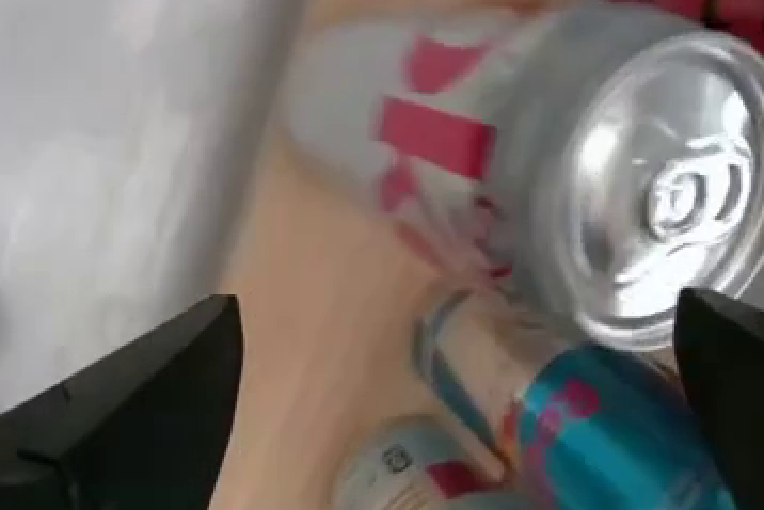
Along the direction of approach, how far does the shelf board at x=297, y=304 lie ahead of the tips?
A. 0.103 m
B. 0.063 m
A
Which way, and how far, should the hand shift sideways to be centered on the white-and-pink can at x=566, y=154?
0.016 m to the right
What lateral offset do the fingertips have to make up to be aligned with the shelf board at x=297, y=304?
A. 0.040 m to the left
B. 0.040 m to the right
A
Does the robot need to move its hand up or down, as its camera sees things, to point at the white-and-pink can at x=566, y=154?
A. down
B. up
B
